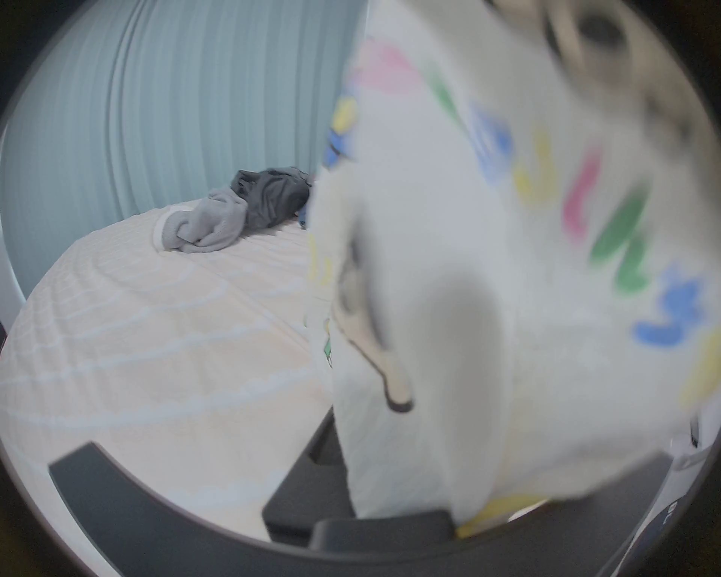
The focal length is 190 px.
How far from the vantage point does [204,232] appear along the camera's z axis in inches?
14.00

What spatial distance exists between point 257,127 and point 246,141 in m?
0.11

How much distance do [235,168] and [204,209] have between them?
1043 mm

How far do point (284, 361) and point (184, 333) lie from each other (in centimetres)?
13.7

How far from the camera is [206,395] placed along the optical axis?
0.13 meters

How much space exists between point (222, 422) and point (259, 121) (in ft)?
5.07

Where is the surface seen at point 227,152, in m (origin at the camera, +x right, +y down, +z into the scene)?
(-0.849, -0.871, 0.936)

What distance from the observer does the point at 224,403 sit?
0.13m

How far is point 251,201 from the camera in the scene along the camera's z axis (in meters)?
0.42

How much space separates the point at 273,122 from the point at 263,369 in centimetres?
152.9

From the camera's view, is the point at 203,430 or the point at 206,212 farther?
the point at 206,212

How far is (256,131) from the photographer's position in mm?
961

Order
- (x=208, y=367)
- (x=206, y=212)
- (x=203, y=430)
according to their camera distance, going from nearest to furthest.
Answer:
(x=203, y=430)
(x=208, y=367)
(x=206, y=212)

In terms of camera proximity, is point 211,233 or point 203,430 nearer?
point 203,430

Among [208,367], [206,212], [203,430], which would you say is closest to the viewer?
[203,430]

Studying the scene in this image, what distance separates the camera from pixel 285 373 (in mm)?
166

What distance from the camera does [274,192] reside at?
1.463 ft

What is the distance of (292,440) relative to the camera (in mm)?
117

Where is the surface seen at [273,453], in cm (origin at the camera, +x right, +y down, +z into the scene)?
(-6.3, 12.0, 10.6)

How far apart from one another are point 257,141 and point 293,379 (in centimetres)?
148.6

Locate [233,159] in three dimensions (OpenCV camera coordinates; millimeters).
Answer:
(-823, -841, 983)

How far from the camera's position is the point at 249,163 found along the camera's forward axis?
41.77 inches
